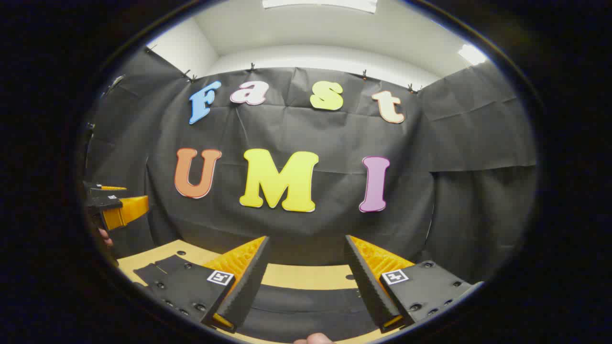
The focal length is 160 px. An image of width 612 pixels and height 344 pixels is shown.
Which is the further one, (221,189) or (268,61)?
(268,61)

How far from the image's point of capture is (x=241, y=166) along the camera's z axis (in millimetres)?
830

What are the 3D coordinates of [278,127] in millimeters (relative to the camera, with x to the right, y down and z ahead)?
(-174, -334, 880)

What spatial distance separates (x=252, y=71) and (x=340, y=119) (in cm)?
94.9

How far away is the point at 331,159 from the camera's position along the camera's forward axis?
86.3 cm

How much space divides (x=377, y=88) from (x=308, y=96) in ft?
2.178

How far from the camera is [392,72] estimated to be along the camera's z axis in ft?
3.996

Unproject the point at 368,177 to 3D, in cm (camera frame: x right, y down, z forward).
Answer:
(35.9, 1.1, 84.4)

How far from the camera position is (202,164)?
0.819 m

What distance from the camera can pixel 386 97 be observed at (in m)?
1.003

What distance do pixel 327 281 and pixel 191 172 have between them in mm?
1077

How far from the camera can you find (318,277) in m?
0.602

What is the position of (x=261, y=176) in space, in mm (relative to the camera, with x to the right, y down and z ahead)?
(-248, 2, 822)

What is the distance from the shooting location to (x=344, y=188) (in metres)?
0.830

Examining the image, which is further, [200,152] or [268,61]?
[268,61]

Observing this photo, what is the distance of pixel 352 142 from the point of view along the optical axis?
89.6 cm

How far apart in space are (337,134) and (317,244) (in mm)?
738

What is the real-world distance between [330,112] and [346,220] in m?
0.769

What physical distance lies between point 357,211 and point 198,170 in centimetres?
101.7

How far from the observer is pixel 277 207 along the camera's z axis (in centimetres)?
80.1

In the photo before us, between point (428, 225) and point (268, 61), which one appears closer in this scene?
point (428, 225)
